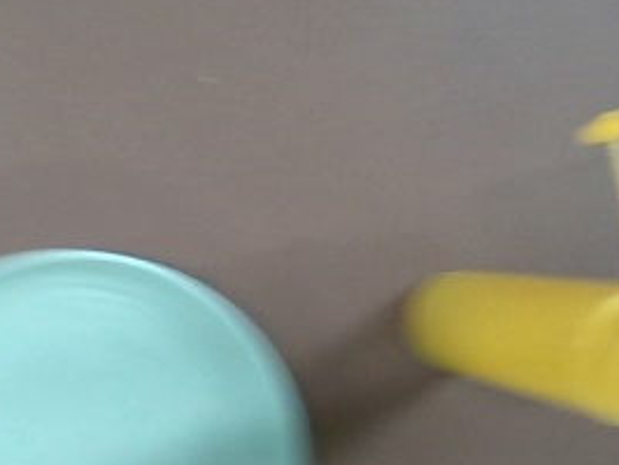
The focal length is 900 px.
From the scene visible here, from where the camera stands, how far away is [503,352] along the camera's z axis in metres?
0.36

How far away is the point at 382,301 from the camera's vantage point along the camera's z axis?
0.44m

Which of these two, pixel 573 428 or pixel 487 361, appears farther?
pixel 573 428

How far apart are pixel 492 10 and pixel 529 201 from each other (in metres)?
0.09

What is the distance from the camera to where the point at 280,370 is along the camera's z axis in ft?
1.38

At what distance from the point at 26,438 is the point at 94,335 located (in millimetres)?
54

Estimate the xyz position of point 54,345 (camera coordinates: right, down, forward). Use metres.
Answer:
(-0.110, 0.048, 0.377)

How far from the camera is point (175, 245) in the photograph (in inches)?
15.89

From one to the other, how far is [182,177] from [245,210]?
0.03m

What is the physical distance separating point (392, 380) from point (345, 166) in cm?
10.4

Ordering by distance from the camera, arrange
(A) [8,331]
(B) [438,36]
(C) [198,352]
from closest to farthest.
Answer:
(A) [8,331], (C) [198,352], (B) [438,36]

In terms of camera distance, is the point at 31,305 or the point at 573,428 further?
the point at 573,428

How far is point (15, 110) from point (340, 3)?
15.6cm

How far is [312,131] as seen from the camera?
1.398 feet

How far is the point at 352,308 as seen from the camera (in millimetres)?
432

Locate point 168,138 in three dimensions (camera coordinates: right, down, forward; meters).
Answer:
(-0.063, -0.041, 0.403)

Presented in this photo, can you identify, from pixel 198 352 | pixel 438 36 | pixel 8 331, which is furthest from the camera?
pixel 438 36

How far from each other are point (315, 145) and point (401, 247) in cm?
6.4

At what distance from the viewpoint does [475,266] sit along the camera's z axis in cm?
45.4

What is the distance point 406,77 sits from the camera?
1.450 feet

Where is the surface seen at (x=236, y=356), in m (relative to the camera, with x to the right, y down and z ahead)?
(-0.032, 0.055, 0.393)

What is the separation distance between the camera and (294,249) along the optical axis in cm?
42.3
